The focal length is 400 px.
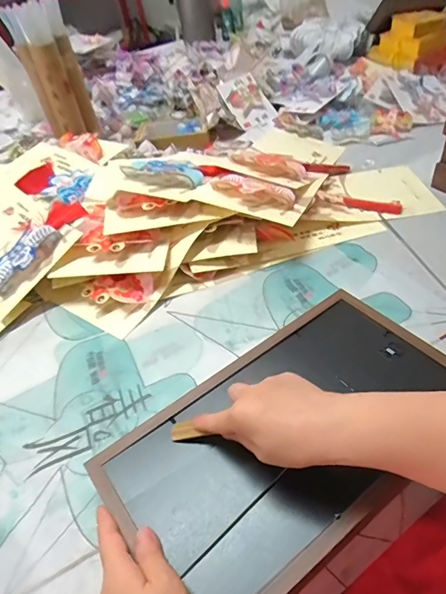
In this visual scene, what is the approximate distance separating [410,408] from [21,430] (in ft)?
1.390

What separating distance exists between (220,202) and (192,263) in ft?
0.332

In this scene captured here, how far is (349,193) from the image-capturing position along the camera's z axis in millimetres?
787

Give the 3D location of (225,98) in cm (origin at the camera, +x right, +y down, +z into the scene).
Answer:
(0.8, -51.1, 110.6)

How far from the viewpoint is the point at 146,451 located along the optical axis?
1.259ft

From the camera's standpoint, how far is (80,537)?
0.374 m

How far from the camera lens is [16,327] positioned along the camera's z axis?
608mm

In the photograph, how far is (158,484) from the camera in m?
0.358

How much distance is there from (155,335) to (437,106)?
0.880m

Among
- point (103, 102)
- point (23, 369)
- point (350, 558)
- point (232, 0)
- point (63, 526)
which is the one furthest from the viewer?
point (232, 0)

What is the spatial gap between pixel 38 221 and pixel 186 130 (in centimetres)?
47.0

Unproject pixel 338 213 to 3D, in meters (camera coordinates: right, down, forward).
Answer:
(0.197, -0.140, 0.698)

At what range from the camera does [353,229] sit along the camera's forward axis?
67.2cm

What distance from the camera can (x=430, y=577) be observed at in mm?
376

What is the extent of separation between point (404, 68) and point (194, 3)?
1.037 metres

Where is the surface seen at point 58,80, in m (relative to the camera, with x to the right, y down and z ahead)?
(-0.368, -0.482, 0.976)

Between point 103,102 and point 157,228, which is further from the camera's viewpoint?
point 103,102

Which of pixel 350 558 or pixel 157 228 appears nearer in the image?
pixel 350 558

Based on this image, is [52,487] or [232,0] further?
[232,0]

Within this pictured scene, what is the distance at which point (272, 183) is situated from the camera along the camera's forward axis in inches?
26.80

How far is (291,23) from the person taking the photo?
171.5cm

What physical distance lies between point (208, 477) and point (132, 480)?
7.0 centimetres

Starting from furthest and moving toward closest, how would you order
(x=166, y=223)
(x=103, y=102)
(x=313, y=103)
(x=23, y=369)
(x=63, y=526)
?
(x=103, y=102) → (x=313, y=103) → (x=166, y=223) → (x=23, y=369) → (x=63, y=526)
